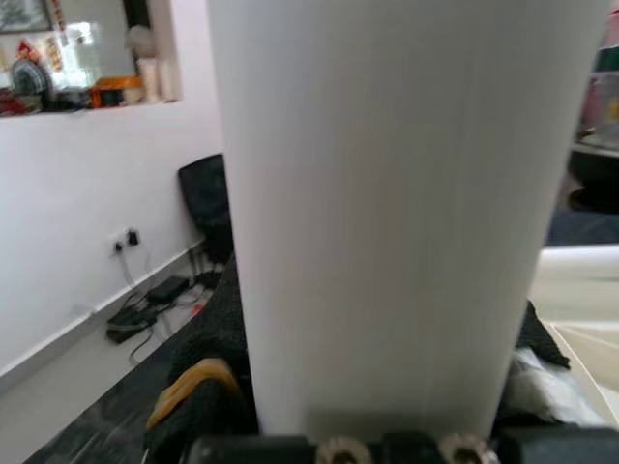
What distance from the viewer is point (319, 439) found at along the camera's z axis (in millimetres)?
74

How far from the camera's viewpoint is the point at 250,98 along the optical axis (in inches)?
2.06

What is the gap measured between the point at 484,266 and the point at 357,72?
0.033 meters

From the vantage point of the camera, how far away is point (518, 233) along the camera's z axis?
57mm

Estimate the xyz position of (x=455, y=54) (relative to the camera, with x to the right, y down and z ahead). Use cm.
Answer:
(1.7, -2.1, 4.5)

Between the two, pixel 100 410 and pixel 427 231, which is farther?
pixel 100 410

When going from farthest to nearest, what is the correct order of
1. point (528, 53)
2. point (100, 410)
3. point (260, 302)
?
point (100, 410) > point (260, 302) > point (528, 53)

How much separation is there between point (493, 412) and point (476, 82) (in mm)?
61

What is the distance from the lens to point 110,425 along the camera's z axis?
0.888 feet

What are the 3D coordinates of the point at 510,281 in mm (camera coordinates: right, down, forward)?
(31, 8, 60)

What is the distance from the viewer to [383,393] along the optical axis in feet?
0.218

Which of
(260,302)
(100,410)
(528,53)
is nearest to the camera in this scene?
(528,53)

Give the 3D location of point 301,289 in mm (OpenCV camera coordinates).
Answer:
(-2, 9, 61)

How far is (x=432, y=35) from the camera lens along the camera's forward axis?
1.76 inches

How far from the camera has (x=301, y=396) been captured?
7.0 cm

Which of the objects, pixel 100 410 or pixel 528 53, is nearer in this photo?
pixel 528 53

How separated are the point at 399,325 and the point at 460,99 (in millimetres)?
34

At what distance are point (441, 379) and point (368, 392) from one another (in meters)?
0.012

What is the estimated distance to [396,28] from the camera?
0.045 metres

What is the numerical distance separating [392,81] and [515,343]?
2.09 inches

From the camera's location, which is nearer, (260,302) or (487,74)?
(487,74)

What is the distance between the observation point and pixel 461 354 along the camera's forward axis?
6.4 centimetres

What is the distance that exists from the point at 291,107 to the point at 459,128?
0.021 meters
